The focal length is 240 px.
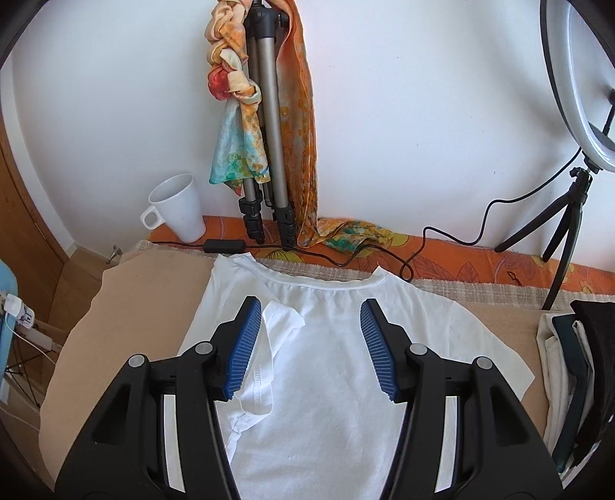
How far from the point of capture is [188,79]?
0.236 metres

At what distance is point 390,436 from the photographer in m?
0.142

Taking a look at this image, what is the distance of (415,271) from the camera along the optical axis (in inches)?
11.30

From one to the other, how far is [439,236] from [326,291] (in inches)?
7.82

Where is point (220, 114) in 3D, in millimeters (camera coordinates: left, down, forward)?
(119, -171, 270)

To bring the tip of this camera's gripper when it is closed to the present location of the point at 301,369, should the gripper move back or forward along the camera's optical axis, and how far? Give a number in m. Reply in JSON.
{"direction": "forward", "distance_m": 0.073}

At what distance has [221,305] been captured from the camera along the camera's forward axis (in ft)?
0.848

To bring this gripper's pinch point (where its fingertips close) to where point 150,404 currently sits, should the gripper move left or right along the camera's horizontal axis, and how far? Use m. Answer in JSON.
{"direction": "left", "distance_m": 0.054}

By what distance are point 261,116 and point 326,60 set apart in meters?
0.097

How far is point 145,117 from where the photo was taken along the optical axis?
28.8 cm

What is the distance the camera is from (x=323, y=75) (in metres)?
0.211

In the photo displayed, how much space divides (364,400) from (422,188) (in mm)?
257

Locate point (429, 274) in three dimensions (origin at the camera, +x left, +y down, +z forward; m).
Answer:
(-0.160, 0.043, 0.283)

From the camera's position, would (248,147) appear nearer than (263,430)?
No

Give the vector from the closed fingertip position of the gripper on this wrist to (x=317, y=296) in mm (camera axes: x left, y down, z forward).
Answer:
(-9, 25, 131)

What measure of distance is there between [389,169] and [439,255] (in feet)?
0.470

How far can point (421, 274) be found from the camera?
283 mm

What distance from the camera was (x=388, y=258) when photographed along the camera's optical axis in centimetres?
30.6

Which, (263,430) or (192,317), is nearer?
(263,430)

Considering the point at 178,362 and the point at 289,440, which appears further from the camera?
the point at 289,440

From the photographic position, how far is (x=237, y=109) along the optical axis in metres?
0.194

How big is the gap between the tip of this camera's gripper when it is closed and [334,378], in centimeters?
11.4

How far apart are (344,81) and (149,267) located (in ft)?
1.251

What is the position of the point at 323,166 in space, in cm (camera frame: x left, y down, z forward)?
(-1.9, -9.7, 29.6)

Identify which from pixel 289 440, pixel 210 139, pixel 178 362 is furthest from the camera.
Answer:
pixel 210 139

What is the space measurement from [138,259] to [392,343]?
413 millimetres

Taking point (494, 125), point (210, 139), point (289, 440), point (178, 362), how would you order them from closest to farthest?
point (178, 362)
point (289, 440)
point (494, 125)
point (210, 139)
